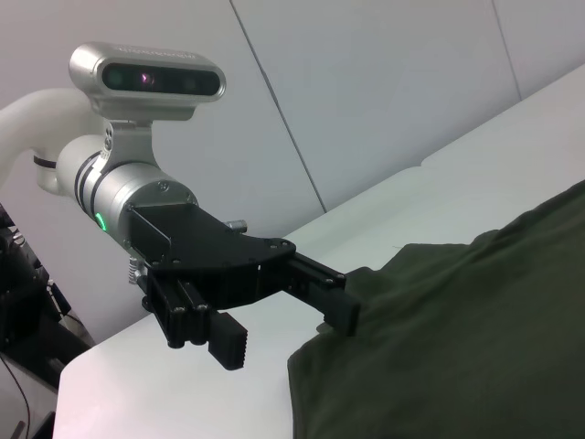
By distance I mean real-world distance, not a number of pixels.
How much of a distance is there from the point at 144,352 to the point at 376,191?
0.411 meters

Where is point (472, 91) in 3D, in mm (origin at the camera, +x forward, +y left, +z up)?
(923, -288, 214)

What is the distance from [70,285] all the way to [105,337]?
99 mm

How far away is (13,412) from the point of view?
72.91 inches

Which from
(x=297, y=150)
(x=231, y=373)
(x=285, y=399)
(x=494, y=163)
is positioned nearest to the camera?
(x=285, y=399)

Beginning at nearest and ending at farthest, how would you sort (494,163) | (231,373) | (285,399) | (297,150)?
(285,399) → (231,373) → (494,163) → (297,150)

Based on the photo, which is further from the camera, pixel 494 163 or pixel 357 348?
pixel 494 163

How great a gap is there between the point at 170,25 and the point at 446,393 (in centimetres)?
58.9

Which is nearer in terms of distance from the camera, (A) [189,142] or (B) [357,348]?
(B) [357,348]

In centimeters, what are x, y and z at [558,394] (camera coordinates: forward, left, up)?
(36.0, -16.7, -11.2)

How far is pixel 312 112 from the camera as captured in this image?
0.846m

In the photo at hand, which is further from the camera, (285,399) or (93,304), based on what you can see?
(93,304)

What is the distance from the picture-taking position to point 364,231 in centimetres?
73.9

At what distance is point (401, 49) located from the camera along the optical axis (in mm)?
863

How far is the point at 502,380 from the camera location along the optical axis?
389 millimetres

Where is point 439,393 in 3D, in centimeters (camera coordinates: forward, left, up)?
(40.6, -10.3, -12.6)

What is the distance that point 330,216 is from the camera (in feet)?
2.808

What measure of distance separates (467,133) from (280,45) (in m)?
0.357

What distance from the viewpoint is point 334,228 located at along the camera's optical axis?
2.630 ft

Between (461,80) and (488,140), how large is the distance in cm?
13.3

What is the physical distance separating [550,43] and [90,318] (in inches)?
34.20

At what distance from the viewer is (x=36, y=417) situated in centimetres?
193.0

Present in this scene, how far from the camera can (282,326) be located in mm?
612
